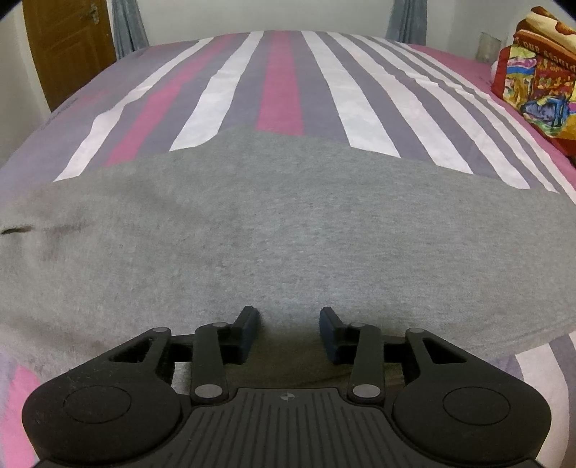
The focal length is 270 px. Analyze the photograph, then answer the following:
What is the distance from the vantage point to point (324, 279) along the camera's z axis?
16.7cm

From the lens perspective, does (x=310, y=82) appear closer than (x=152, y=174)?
No

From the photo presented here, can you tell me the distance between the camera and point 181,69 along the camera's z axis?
0.503m

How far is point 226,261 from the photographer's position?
17.6 centimetres

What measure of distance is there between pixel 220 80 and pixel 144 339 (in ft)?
1.607

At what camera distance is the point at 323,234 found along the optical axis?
7.35 inches

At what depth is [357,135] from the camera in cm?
28.6

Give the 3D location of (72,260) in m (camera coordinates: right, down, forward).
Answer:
(-0.169, 0.007, 0.167)

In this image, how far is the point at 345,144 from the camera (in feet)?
0.840

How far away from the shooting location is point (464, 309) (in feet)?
0.502

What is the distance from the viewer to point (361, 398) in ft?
0.191

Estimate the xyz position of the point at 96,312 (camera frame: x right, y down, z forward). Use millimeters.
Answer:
(-127, 41, 148)

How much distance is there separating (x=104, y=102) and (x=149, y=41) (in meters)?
1.668

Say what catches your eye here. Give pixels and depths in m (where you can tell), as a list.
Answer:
- wooden door (68, 47)
- striped bed sheet (281, 90): 0.369 m

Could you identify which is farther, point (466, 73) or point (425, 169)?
point (466, 73)

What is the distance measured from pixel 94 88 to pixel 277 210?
77.7 centimetres

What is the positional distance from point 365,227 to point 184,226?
0.135m

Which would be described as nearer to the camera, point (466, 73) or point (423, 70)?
point (423, 70)
